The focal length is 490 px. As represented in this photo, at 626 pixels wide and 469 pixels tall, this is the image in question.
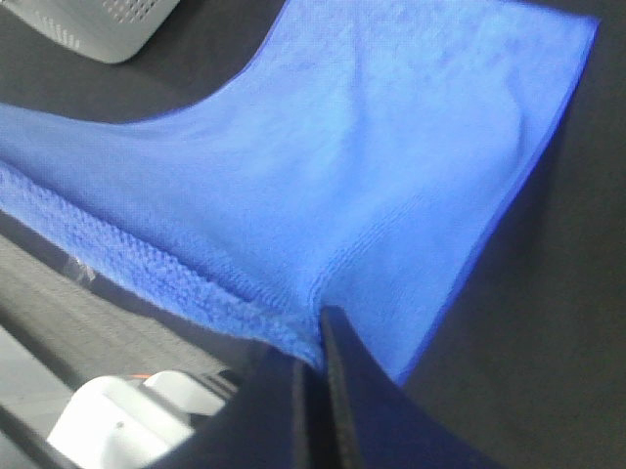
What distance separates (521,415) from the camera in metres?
0.399

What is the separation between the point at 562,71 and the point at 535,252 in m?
0.172

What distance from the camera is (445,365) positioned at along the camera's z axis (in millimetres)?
421

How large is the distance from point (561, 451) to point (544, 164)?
0.239 m

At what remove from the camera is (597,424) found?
0.384 meters

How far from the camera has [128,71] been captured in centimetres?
58.4

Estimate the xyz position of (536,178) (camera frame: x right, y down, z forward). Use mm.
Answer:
(200, -35, 443)

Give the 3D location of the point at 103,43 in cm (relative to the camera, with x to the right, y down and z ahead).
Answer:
(-23.6, -19.6, 55.4)

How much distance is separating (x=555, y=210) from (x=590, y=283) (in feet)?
0.221

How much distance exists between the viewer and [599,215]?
0.422m

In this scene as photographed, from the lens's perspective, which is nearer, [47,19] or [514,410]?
[514,410]

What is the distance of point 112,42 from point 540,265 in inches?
19.81

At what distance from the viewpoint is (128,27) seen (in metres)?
0.559

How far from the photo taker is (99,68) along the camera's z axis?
59.6cm

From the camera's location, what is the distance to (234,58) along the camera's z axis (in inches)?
21.89

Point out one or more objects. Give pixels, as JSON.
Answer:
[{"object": "towel", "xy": [341, 167]}]

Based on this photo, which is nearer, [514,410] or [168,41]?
[514,410]
